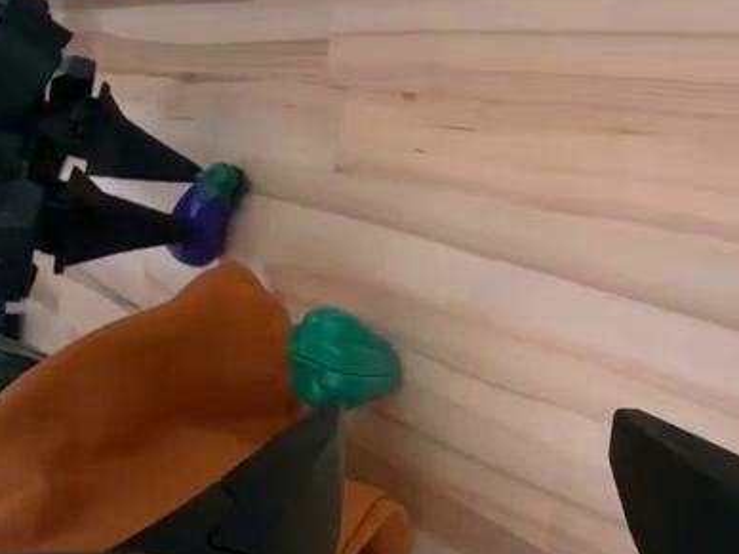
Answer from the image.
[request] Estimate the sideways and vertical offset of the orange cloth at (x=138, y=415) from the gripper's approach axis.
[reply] left 136 mm, then down 76 mm
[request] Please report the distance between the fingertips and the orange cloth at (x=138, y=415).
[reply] 214 mm
